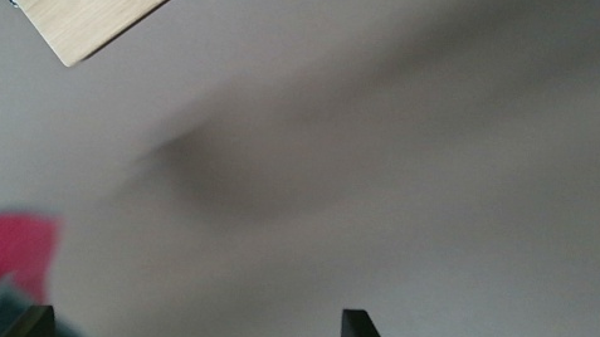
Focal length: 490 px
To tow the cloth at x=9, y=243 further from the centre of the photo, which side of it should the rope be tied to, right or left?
Left
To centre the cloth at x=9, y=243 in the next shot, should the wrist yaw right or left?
Left
